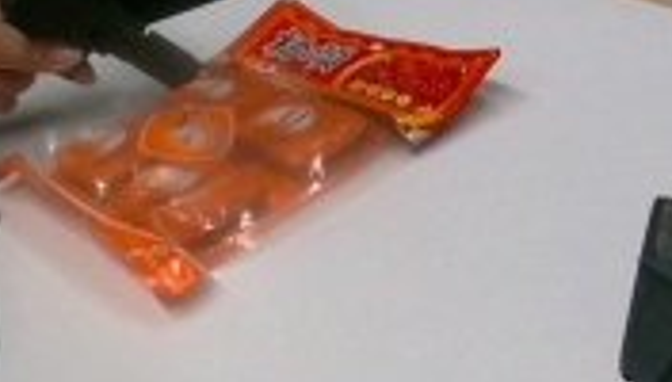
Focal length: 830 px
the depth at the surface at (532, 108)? 490 millimeters
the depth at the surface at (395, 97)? 486 millimeters
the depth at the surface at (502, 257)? 382 millimeters
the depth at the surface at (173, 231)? 401 millimeters
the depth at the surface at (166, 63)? 510 millimeters
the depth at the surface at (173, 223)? 405 millimeters
